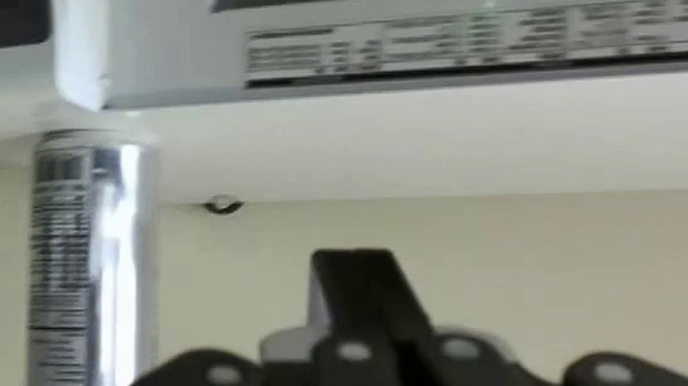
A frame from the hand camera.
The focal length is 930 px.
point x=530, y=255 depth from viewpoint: 697 mm
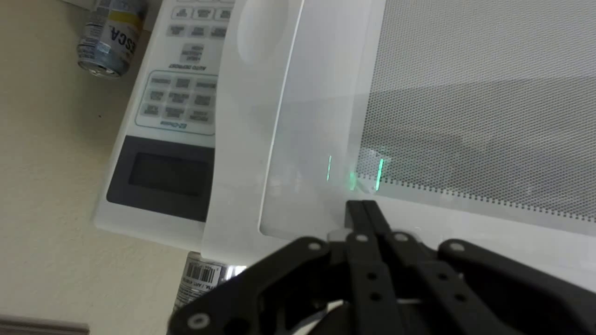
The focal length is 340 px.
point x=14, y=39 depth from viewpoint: 472 mm
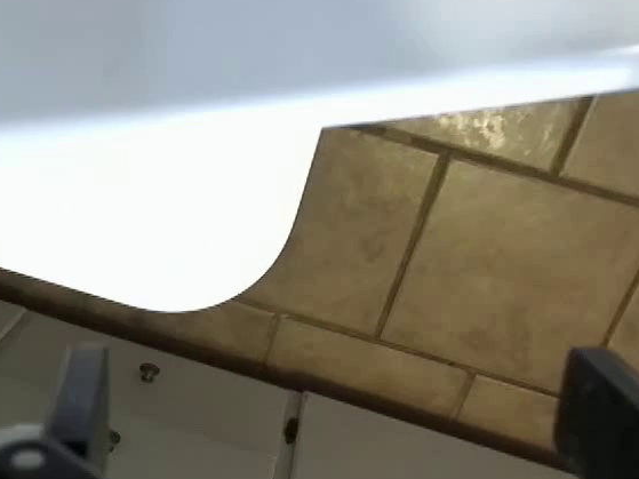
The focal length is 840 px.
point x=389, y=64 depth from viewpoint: 162 mm
